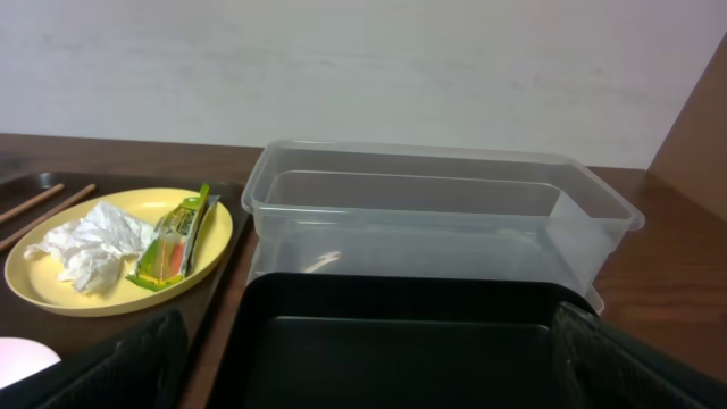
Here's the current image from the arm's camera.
(1) If you want to line up with the plate at (148,203), is it a left or a right move?
Solution: Left.
(2) Compute the distance along the gripper's forward axis from the finger tips to the plate at (148,203). A rough figure will do.
Solution: About 302 millimetres.
(3) lateral delta fingertips to the white tissue
A rough figure will do.
Solution: Left by 242 millimetres.
(4) How far should the end effector advance along its axis to be level with the white tissue? A rough figure will do.
Solution: About 207 millimetres.
